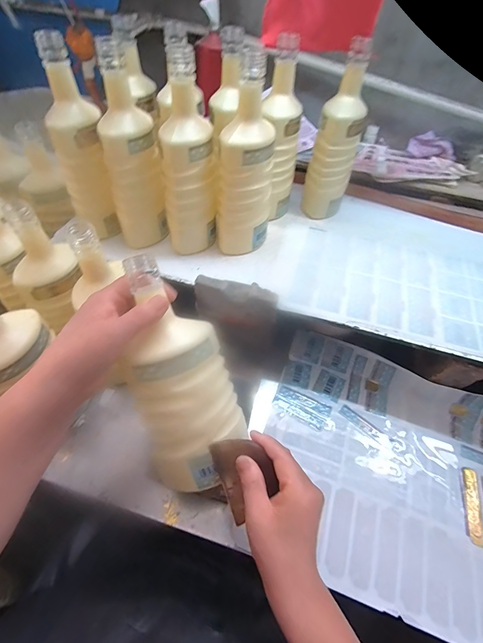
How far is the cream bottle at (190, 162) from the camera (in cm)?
46.2
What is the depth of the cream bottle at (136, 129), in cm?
46.7
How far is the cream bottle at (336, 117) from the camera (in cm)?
53.3
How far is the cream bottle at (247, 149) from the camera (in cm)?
46.3
